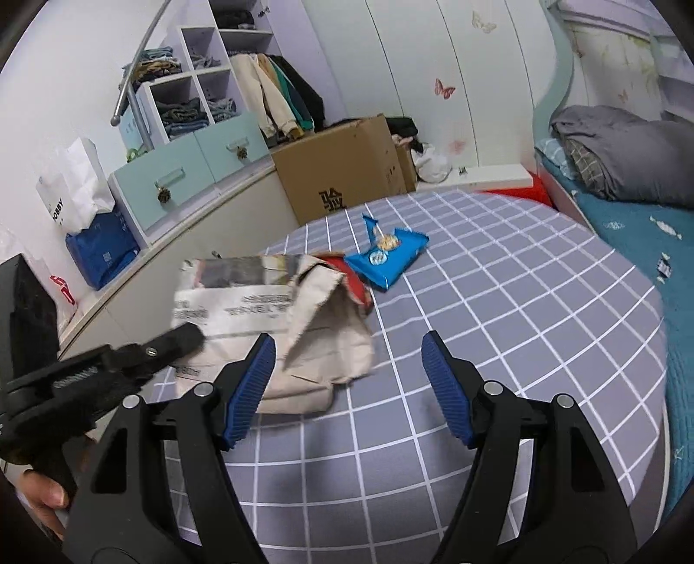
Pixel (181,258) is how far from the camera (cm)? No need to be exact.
73cm.
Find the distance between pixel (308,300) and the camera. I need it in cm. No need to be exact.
18cm.
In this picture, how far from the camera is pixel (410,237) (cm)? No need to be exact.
31cm.
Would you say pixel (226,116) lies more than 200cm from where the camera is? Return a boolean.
False
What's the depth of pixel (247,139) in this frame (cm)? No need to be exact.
106cm.
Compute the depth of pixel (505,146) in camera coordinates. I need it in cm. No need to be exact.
126cm.
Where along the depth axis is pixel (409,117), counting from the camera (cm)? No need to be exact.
132cm.
